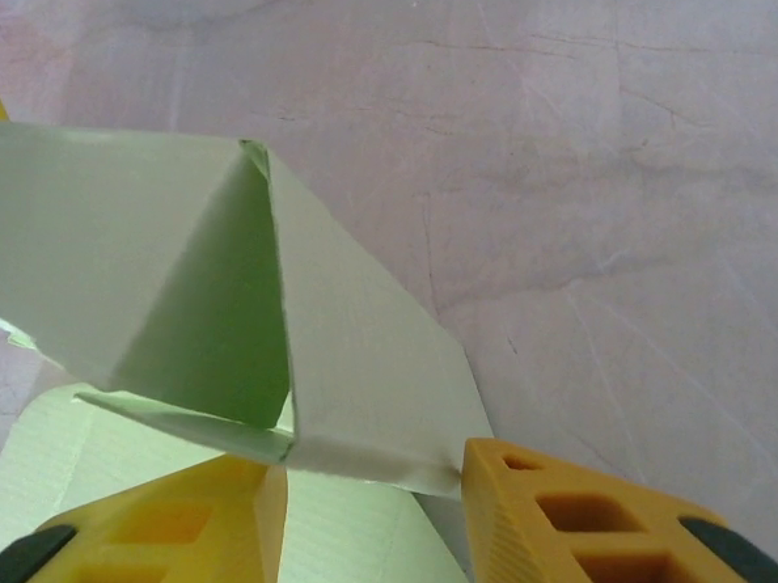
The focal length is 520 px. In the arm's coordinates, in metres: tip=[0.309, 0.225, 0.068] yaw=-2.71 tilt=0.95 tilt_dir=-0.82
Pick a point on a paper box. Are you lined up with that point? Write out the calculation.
Paper box: pixel (169, 266)
Where the gripper would land if it went straight down: (457, 481)
Offset right in the picture ≈ -0.009 m
Offset up in the picture ≈ 0.023 m
Picture right, in the arm's axes = (cos(yaw), sin(yaw)) = (cos(-2.71), sin(-2.71)) = (-0.908, -0.418)
Picture up, in the arm's axes = (-sin(yaw), cos(yaw)) = (0.418, -0.908)
Move = offset right × picture right + offset up × picture up = -0.009 × (-0.908, -0.418) + 0.023 × (0.418, -0.908) = (0.018, -0.017) m
New position = tip + move = (0.309, 0.225) + (0.018, -0.017) = (0.327, 0.208) m
Distance to move = √(0.018² + (-0.017)²) = 0.025 m
Lined up (within 0.02 m)? 0.025 ≥ 0.02, so no
